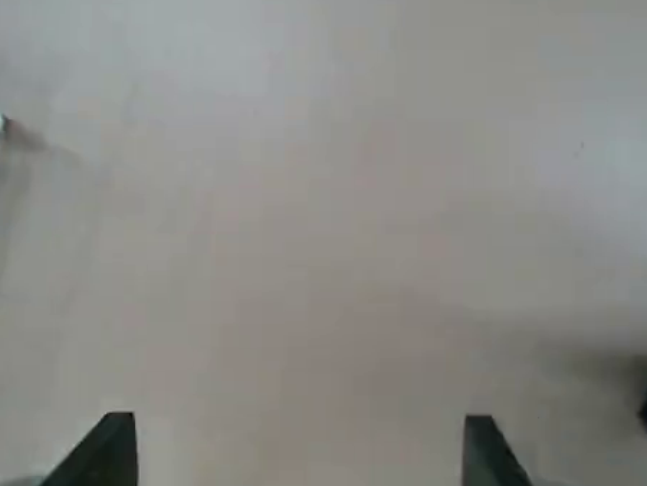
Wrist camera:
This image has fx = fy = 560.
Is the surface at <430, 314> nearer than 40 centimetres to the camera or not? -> no
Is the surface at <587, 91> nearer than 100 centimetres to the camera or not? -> yes
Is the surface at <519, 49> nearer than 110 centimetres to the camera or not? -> yes
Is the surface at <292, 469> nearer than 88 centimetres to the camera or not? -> yes
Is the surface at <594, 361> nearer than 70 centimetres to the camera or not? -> yes
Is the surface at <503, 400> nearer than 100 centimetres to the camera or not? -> yes
